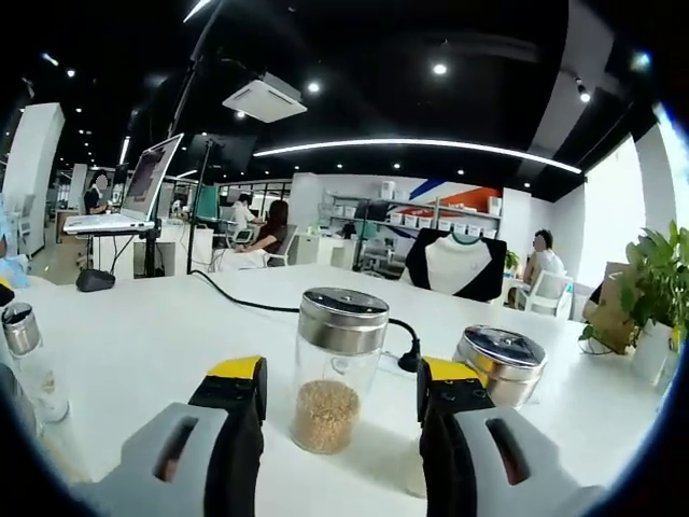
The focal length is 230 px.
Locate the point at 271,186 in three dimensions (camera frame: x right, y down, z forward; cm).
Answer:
(-179.4, -181.6, 544.5)

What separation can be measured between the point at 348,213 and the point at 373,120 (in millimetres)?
2480

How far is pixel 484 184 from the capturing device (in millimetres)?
4072

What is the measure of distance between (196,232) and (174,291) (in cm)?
161.4

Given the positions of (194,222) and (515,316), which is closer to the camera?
(515,316)

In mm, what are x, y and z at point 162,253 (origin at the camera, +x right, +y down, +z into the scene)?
(-1625, -37, 1585)

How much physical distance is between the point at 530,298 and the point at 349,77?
10.779 ft

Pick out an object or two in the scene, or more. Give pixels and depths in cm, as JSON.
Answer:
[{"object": "seasoning bottle", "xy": [336, 366], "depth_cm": 11.5}, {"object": "white desk", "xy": [162, 334], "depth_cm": 21.6}]

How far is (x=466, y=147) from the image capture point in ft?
9.14

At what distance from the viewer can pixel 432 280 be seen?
2.970 ft

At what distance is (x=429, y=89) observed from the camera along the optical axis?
7.250ft

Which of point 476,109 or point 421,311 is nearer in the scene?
point 421,311

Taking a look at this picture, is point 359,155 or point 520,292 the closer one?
point 520,292

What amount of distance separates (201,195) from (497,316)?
72.97 inches

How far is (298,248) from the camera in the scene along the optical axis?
3.35m

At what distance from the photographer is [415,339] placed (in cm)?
26.2

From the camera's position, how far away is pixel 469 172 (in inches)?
168.28

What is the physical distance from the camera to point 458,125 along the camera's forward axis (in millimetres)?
2846
